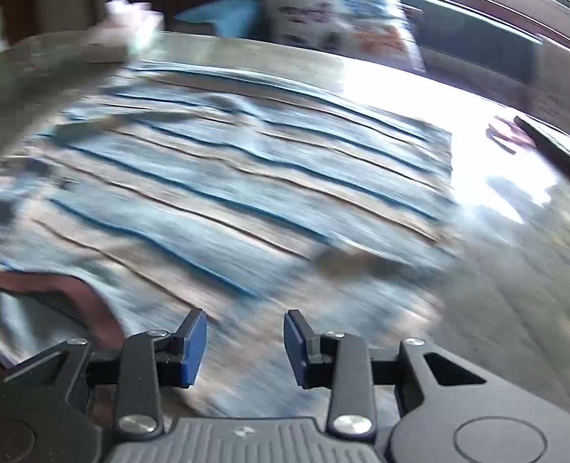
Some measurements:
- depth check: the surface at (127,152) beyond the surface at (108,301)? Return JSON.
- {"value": true}
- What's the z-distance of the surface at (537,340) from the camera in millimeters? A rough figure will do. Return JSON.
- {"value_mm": 208}
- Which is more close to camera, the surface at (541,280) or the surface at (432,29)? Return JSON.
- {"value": "surface at (541,280)"}
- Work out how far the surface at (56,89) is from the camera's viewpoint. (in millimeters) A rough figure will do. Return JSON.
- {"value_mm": 398}
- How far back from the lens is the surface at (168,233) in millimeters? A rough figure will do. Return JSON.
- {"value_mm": 233}
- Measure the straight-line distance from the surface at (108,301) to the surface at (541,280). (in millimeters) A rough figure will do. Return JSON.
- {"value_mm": 322}
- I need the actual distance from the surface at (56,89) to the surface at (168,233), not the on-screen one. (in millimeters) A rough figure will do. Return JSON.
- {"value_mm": 344}
